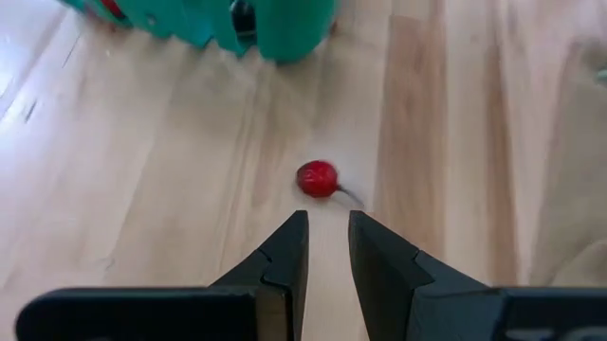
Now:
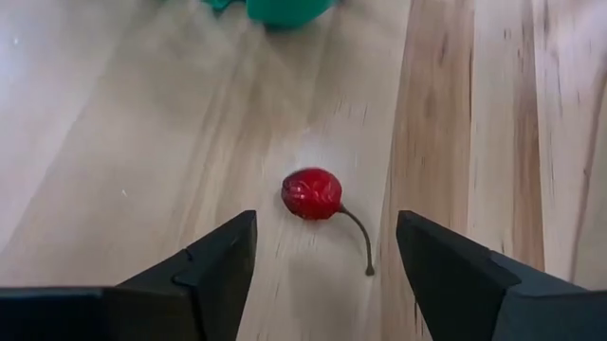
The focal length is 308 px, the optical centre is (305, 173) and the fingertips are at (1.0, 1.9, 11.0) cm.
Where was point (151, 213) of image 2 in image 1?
[207, 202]
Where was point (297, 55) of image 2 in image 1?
[301, 80]
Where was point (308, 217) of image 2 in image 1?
[317, 195]
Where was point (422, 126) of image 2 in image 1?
[404, 122]
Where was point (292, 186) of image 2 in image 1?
[304, 174]
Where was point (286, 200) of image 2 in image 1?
[300, 184]
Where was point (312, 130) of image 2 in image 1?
[316, 134]
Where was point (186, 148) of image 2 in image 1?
[227, 157]
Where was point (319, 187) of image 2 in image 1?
[322, 172]
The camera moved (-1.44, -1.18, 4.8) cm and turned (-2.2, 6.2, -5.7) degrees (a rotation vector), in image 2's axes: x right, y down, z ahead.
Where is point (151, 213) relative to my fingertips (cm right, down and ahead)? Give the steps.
In image 1: (207, 202)
Lens distortion: small
Without the rotation = (207, 202) rotated by (2.2, -6.2, 5.7) degrees = (167, 179)
Disparity in y = 179 − 213 = -34 px
Pixels from centre = 179 − 173 = 6 px
Depth = (focal length × move down − pixels from centre × move ahead) ÷ disparity = (308 × (-1.18) − 6 × 4.8) ÷ (-34) = (-363.44 − 28.8) ÷ (-34) = -392.24 ÷ (-34) = 11.5 cm
Right of the camera = (x − centre x) × depth ÷ focal length = (151 − 305) × 11.5 ÷ 308 = -5.8 cm
Down from the camera = (y − centre y) × depth ÷ focal length = (213 − 173) × 11.5 ÷ 308 = 1.5 cm
Offset = (right, down, depth) − fingertips = (-5.8, 1.5, 11.5) − (1.0, 1.9, 11.0) = (-6.8, -0.4, 0.5) cm
Between the fingers? no
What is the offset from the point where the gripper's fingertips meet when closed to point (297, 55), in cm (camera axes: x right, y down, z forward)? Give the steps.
In image 1: (301, 80)
Lens distortion: small
Without the rotation = (301, 80) rotated by (2.2, -6.2, 5.7) degrees = (277, 65)
Disparity in x = 277 − 297 = -20 px
Pixels from centre = 277 − 305 = -28 px
Depth = (focal length × move right − pixels from centre × move ahead) ÷ disparity = (308 × (-1.44) − (-28) × 4.8) ÷ (-20) = (-443.52 − (-134.4)) ÷ (-20) = -309.12 ÷ (-20) = 15.5 cm
Right of the camera = (x − centre x) × depth ÷ focal length = (297 − 305) × 15.5 ÷ 308 = -0.4 cm
Down from the camera = (y − centre y) × depth ÷ focal length = (55 − 173) × 15.5 ÷ 308 = -5.9 cm
Offset = (right, down, depth) − fingertips = (-0.4, -5.9, 15.5) − (1.0, 1.9, 11.0) = (-1.4, -7.8, 4.5) cm
Between the fingers? no
